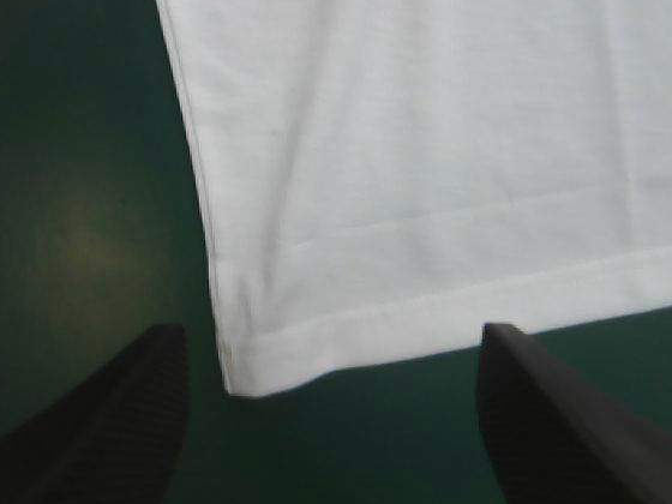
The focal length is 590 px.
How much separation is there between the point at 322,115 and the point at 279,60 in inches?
0.99

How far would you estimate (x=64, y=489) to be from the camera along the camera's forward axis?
7.1 centimetres

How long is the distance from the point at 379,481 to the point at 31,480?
18.6 cm

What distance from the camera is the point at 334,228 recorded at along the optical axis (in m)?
0.22

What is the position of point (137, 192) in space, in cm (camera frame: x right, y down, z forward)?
(-7.3, -2.2, 21.8)

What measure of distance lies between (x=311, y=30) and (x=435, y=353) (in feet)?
0.42

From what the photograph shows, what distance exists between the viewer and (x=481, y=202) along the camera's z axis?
21.8cm

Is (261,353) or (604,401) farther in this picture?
(261,353)

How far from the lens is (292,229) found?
218 millimetres

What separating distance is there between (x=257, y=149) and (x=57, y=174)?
0.243ft

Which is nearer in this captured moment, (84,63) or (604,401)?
(604,401)

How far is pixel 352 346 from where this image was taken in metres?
0.23

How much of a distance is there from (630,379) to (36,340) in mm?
223

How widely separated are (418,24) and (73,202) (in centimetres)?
14.1

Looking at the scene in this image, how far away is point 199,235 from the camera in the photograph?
22.1cm

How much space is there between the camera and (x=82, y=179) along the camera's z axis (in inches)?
8.56

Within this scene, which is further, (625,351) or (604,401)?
(625,351)

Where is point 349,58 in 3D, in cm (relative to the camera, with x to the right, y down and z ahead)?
(0.5, -7.0, 21.0)

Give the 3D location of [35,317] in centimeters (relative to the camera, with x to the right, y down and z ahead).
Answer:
(-11.3, 2.4, 22.6)

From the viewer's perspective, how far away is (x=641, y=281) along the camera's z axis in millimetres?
222

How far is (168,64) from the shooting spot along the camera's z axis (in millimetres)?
210
